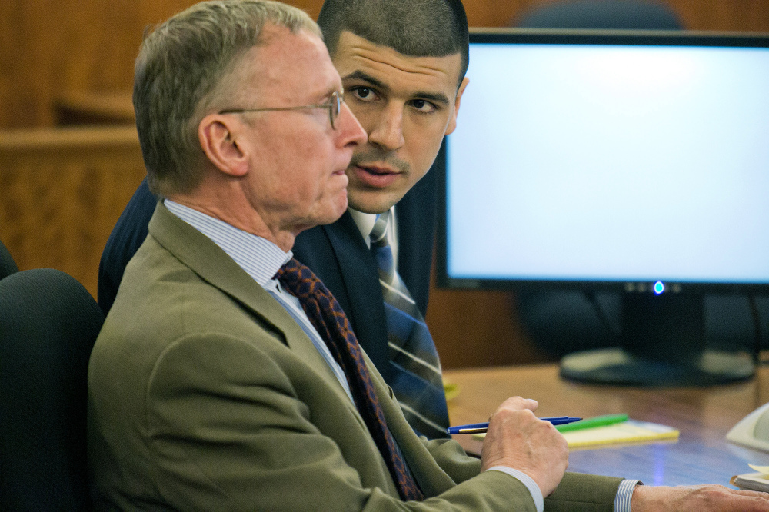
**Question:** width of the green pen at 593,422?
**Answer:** 0.01 meters

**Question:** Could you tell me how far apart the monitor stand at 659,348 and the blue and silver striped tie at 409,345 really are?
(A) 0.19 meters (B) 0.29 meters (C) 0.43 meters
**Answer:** (C) 0.43 meters

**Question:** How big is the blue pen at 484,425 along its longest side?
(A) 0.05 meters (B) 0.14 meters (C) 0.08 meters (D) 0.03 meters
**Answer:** (B) 0.14 meters

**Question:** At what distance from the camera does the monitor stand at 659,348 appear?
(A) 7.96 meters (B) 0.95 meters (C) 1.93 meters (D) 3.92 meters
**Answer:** (C) 1.93 meters

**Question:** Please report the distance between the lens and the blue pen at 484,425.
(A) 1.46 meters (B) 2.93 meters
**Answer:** (A) 1.46 meters

